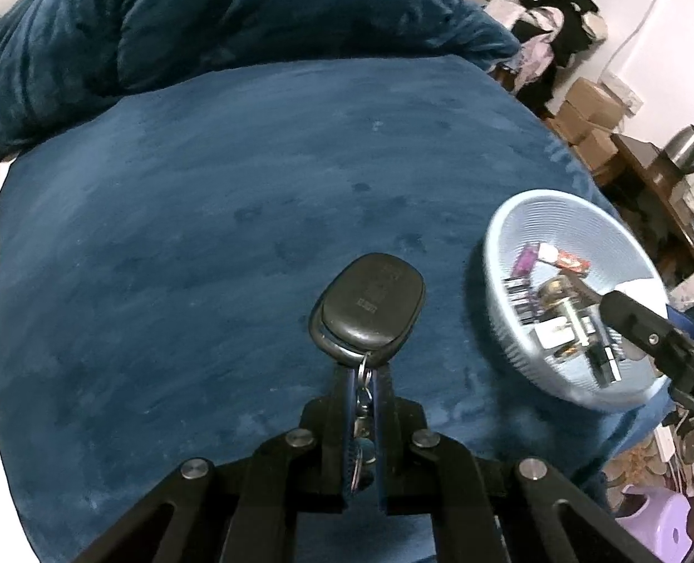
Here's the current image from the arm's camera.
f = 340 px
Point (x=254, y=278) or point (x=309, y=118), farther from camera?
Point (x=309, y=118) is more distant.
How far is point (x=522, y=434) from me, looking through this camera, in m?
0.268 metres.
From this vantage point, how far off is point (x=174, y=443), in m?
Its depth is about 0.243 metres.
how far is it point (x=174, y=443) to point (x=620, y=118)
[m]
My estimate is 1.910 metres.
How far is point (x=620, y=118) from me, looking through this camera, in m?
Somewhere near 1.101 metres.
